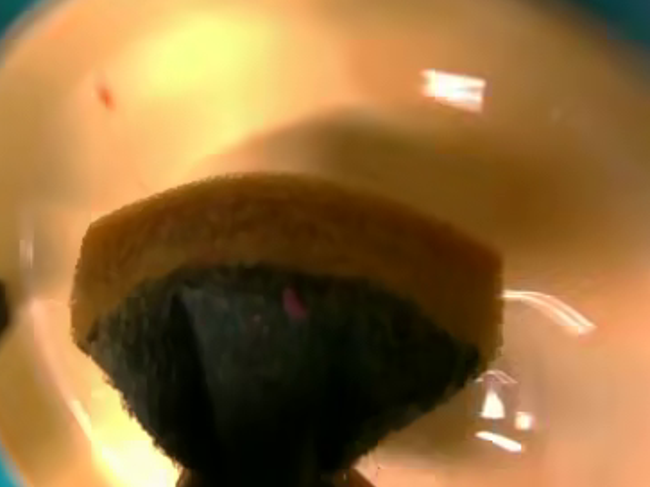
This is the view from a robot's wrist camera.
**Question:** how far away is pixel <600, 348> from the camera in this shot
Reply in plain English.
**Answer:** Approximately 104 millimeters.

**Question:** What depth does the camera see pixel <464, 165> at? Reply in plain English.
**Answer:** Roughly 102 millimeters.

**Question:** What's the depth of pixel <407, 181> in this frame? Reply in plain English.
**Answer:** 107 millimeters from the camera.

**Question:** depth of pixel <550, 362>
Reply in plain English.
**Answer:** Its depth is about 108 millimeters.

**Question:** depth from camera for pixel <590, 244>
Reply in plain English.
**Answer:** It's roughly 99 millimeters from the lens.

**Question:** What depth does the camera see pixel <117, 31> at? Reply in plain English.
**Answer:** Its depth is about 112 millimeters.

